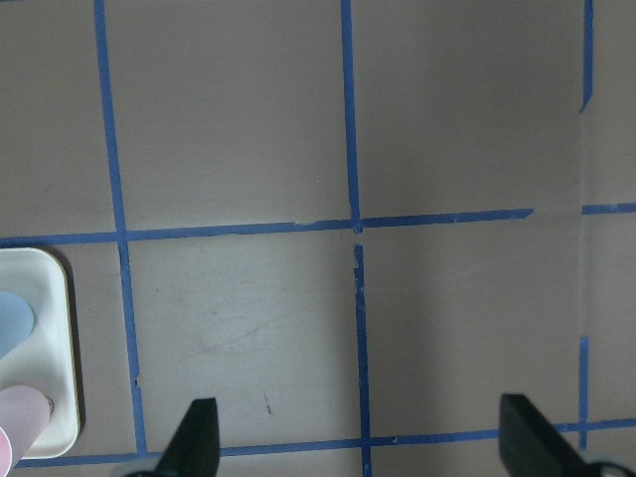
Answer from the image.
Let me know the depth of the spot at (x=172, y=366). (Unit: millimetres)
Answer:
about 487 mm
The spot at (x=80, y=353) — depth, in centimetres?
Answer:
about 48.2 cm
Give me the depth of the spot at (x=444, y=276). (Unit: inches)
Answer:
about 19.1 in
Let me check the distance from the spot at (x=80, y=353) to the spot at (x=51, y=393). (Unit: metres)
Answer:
about 0.052 m
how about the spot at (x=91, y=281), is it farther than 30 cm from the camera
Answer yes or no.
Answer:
yes
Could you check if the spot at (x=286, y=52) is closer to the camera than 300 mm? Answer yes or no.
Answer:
no
